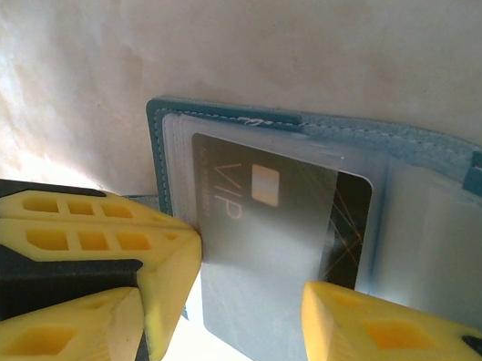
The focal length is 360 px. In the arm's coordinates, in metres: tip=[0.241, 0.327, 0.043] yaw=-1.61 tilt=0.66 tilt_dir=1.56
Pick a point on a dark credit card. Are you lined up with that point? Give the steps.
Dark credit card: pixel (282, 219)
Going straight down, the gripper lands at: (267, 248)
Offset right in the image ≈ 0.004 m
Offset up in the image ≈ 0.012 m
Image right, in the arm's axes = (cos(yaw), sin(yaw)) = (cos(-1.61), sin(-1.61)) = (-0.039, -0.999)
Image up, in the arm's axes = (-sin(yaw), cos(yaw)) = (0.999, -0.039)
Move = offset right * image right + offset up * image up = 0.004 * (-0.039, -0.999) + 0.012 * (0.999, -0.039) = (0.012, -0.004) m
New position = tip + move = (0.241, 0.327) + (0.012, -0.004) = (0.253, 0.323) m
Length of the move = sqrt(0.012^2 + (-0.004)^2) = 0.013 m
Lined up (within 0.02 m)? 0.013 < 0.02, so yes
